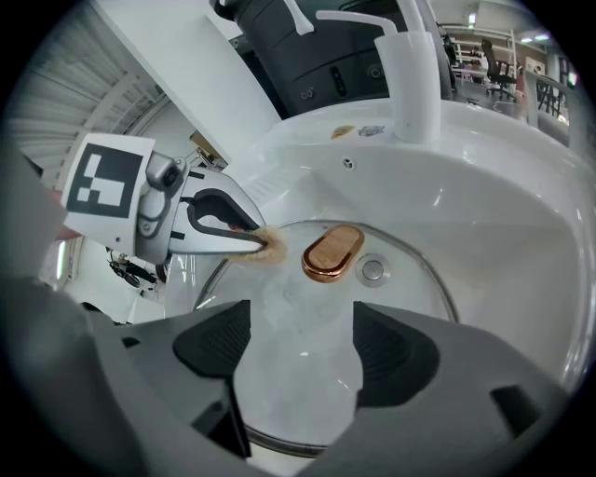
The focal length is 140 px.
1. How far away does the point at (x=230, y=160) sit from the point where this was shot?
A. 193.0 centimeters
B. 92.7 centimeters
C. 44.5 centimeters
C
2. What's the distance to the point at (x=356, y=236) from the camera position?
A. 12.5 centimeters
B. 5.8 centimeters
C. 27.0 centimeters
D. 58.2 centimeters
A
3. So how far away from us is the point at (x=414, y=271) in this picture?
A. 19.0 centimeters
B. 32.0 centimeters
A
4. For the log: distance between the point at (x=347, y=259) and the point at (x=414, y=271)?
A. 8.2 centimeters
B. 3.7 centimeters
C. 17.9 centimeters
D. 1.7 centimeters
C
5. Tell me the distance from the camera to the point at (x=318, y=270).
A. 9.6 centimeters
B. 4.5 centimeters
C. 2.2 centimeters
A
